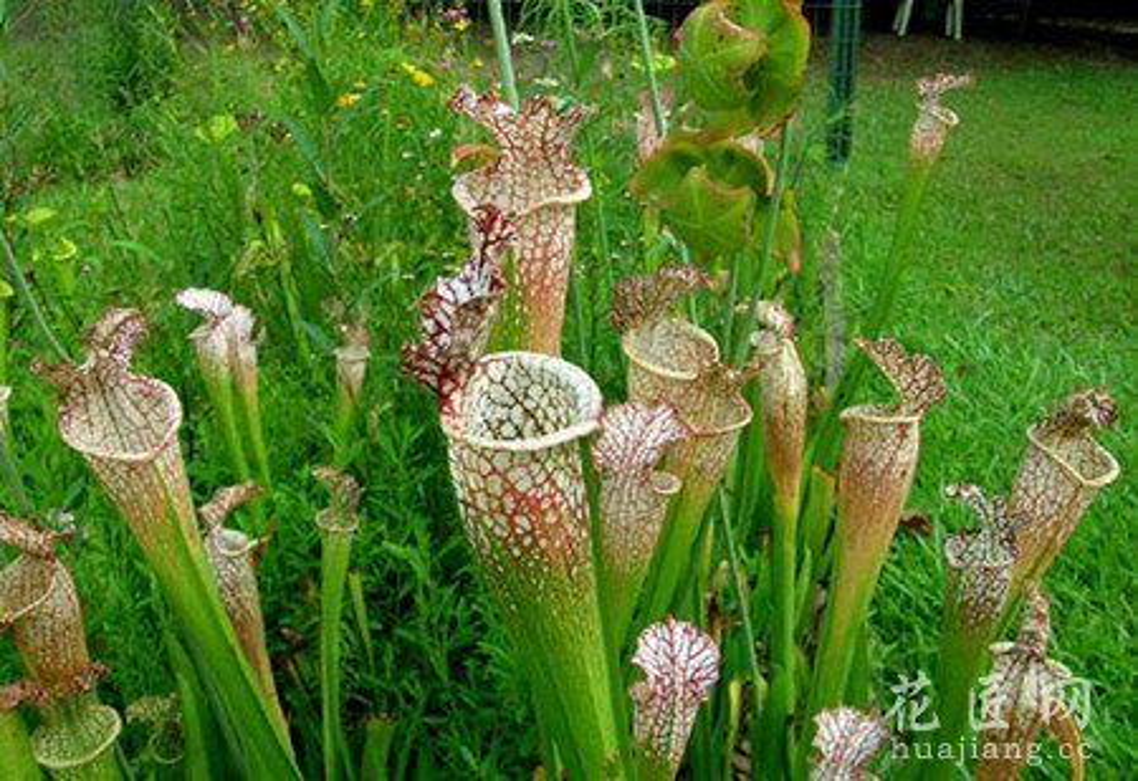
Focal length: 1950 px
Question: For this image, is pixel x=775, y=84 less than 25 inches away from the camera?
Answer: No.

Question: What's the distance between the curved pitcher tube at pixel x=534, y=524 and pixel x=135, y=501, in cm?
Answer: 27.9 centimetres.

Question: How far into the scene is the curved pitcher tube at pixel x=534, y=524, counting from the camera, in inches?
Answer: 39.3 inches.

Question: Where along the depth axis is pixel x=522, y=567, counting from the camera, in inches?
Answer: 39.9 inches.

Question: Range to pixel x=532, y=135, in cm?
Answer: 113.0 centimetres.

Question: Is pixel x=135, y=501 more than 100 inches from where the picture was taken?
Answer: No.

